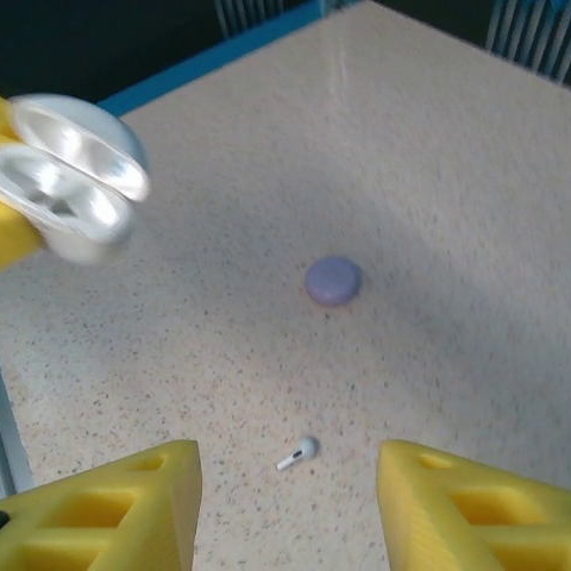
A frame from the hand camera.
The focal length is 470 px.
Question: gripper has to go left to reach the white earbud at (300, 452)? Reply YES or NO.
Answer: NO

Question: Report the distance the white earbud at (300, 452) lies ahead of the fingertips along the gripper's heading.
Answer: ~18.9 centimetres

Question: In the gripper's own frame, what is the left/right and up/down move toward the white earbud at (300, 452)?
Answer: right: 1.2 centimetres, down: 19.0 centimetres

